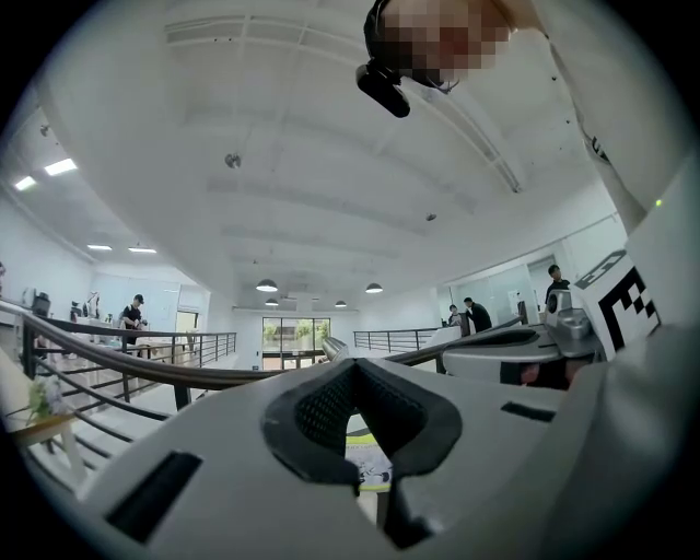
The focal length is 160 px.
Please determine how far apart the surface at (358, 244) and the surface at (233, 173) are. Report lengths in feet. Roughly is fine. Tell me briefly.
11 feet
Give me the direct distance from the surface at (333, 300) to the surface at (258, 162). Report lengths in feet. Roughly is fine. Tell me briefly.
Straight line: 18 feet.
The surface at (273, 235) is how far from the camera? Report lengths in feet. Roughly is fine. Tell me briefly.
12 feet, roughly.
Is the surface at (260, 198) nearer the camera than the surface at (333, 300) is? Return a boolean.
True
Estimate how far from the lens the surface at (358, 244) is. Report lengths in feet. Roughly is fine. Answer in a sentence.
The camera is 15 feet from the surface at (358, 244).
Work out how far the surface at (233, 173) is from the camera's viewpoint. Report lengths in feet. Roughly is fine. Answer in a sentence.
It's 7 feet away.
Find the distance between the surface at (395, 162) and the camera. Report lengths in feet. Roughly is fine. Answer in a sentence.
I'd estimate 8 feet.
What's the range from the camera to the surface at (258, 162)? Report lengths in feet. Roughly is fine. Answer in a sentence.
The camera is 7 feet from the surface at (258, 162).
